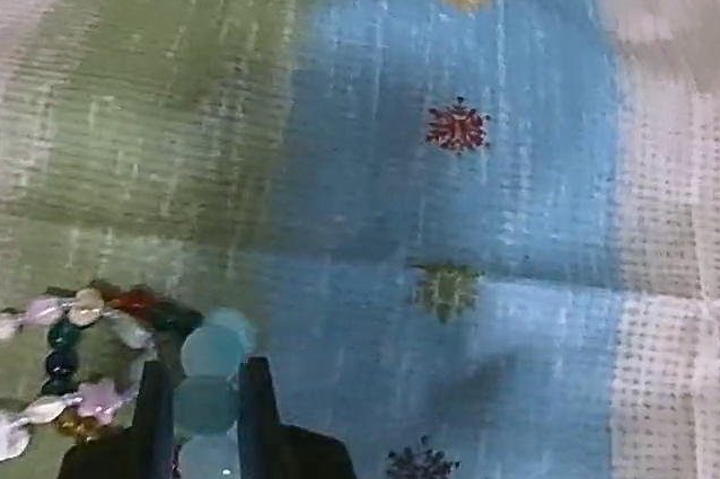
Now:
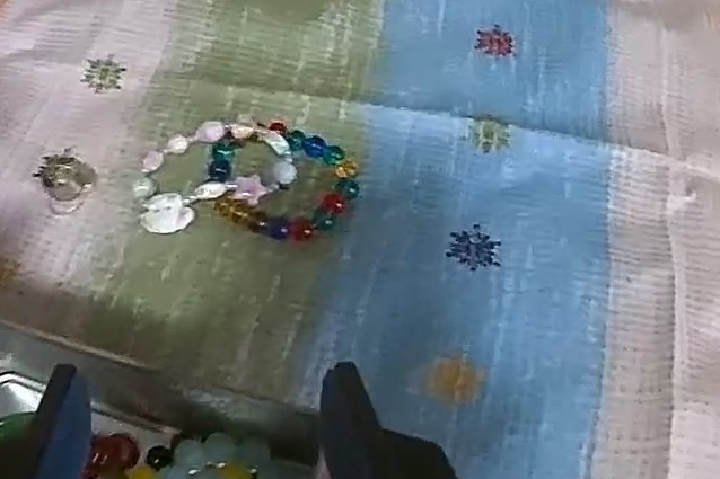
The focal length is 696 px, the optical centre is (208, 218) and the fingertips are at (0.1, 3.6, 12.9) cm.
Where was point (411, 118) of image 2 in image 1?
[331, 274]
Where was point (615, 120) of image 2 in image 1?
[629, 240]
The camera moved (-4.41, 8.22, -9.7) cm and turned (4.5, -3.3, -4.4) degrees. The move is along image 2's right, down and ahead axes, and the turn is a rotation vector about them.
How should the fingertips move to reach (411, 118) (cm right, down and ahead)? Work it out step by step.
In image 1: (331, 274)
Lens distortion: small
With the camera's turn undone = (331, 274) rotated by (-4.5, 3.3, 4.4) degrees = (367, 342)
Disparity in y = 342 - 118 = 224 px
Pixels from centre = 342 - 218 = 124 px
Depth = (focal length * move down - pixels from centre * move ahead) / disparity = (696 * 8.22 - 124 * (-9.7)) / 224 = (5721.12 - (-1202.8)) / 224 = 6923.92 / 224 = 30.9 cm
Right of the camera ≈ 9.4 cm
Down from the camera ≈ -4.6 cm
Offset = (right, down, depth) - fingertips = (9.4, -4.6, 30.9) - (0.1, 3.6, 12.9) = (9.3, -8.2, 18.0) cm
Between the fingers? no
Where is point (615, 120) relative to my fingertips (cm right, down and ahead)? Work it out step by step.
In image 1: (629, 240)
Lens distortion: too large to triangulate
Estimated depth ≈ 28.7 cm
Right of the camera ≈ 19.3 cm
Down from the camera ≈ -4.7 cm
Offset = (right, down, depth) - fingertips = (19.3, -4.7, 28.7) - (0.1, 3.6, 12.9) = (19.2, -8.3, 15.8) cm
Between the fingers? no
